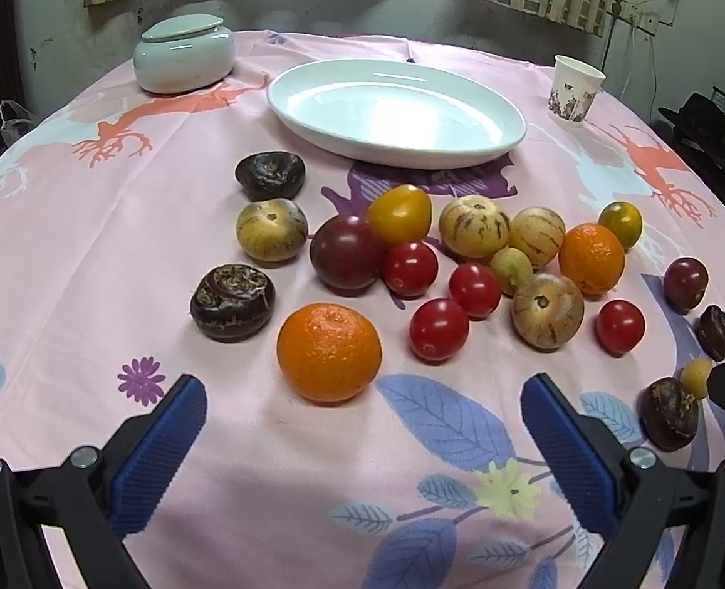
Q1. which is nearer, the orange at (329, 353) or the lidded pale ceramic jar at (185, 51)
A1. The orange is closer.

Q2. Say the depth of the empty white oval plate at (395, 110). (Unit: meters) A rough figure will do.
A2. Roughly 0.37 meters.

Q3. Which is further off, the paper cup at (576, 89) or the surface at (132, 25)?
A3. the surface at (132, 25)

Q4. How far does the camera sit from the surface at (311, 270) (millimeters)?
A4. Its depth is about 221 millimeters.

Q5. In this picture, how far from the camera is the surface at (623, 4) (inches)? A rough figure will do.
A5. 30 inches or so.

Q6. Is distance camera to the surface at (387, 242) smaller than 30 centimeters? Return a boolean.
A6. True

